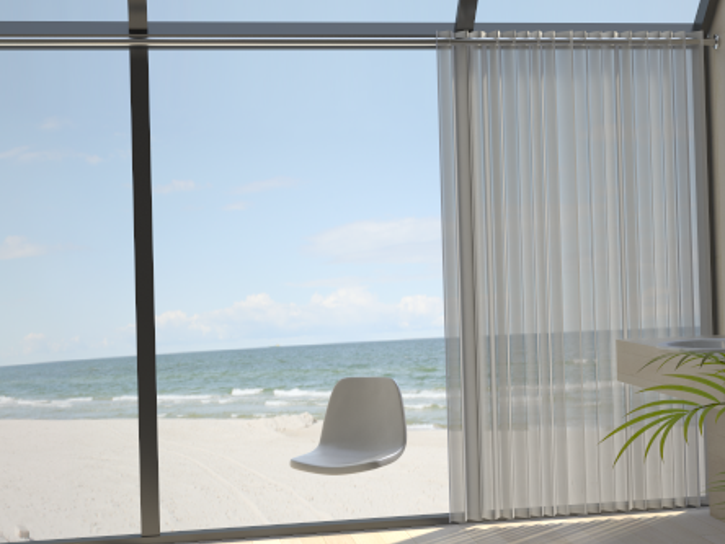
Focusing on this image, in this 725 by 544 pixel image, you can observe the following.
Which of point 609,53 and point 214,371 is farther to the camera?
point 214,371

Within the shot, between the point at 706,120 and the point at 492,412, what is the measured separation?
1.62m

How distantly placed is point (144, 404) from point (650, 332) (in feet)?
7.10

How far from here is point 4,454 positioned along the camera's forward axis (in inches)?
624

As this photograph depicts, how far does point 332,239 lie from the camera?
53.8ft

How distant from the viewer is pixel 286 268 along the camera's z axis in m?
16.4

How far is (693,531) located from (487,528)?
33.8 inches

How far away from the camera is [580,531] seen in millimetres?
5955

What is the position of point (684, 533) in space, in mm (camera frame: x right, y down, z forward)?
(1309, 1060, 5832)

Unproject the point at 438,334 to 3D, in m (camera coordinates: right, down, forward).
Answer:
(0.87, 0.70, 16.40)

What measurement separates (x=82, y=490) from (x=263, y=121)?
4.51 meters

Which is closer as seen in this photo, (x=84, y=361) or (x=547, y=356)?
(x=547, y=356)

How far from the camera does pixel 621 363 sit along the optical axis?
6.05 meters

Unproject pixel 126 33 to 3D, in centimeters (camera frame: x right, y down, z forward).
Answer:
(-97, -98, 600)

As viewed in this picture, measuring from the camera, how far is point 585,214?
616 centimetres

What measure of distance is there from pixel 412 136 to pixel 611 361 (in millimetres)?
10387

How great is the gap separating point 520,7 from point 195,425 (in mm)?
5948

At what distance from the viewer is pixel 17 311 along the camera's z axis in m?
15.9

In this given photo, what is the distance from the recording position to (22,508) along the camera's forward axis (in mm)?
15911

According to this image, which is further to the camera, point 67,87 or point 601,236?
point 67,87

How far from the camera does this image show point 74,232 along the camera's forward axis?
631 inches
